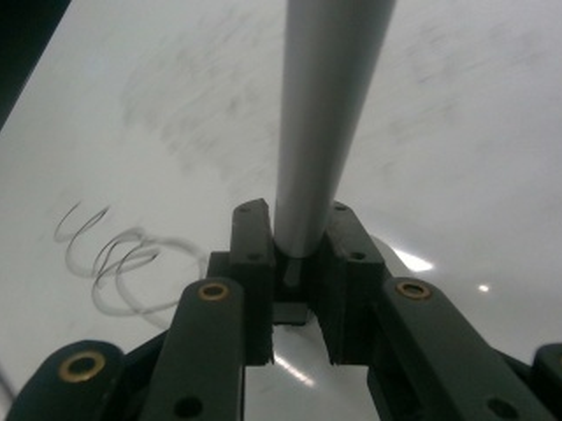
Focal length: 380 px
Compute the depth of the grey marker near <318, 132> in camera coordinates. Somewhere near 5.5 cm.
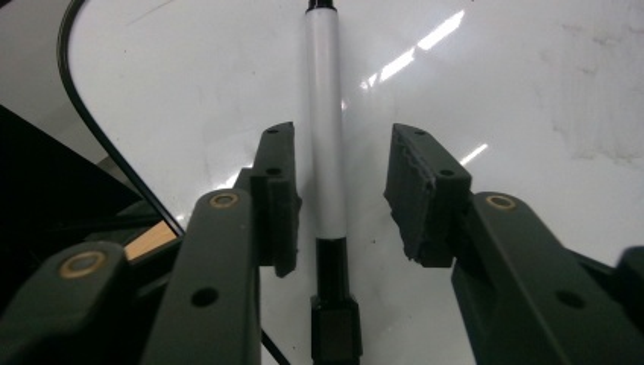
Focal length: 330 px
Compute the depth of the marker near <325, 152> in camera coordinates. Somewhere near 9.8 cm.
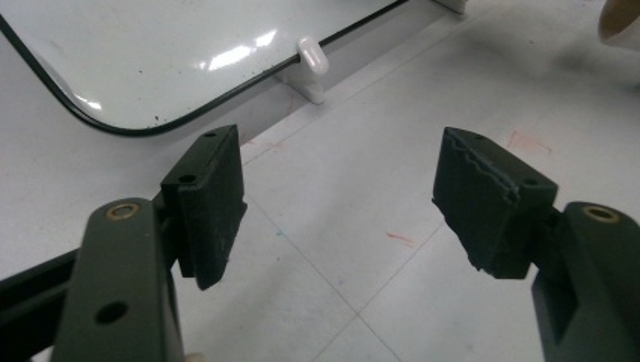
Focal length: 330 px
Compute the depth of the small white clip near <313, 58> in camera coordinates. Somewhere near 17.8 cm.
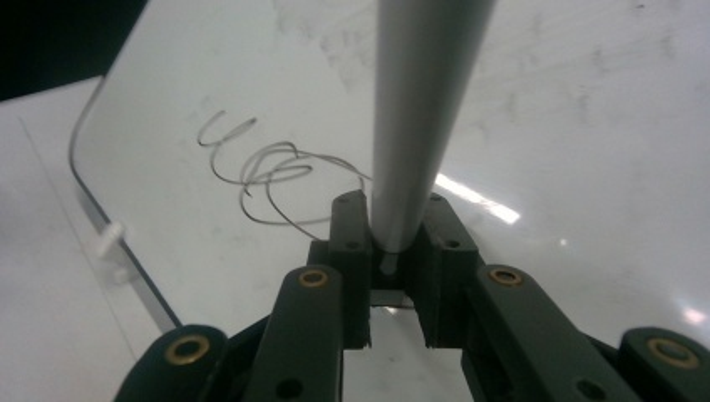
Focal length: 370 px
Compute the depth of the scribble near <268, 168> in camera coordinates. Somewhere near 15.9 cm.
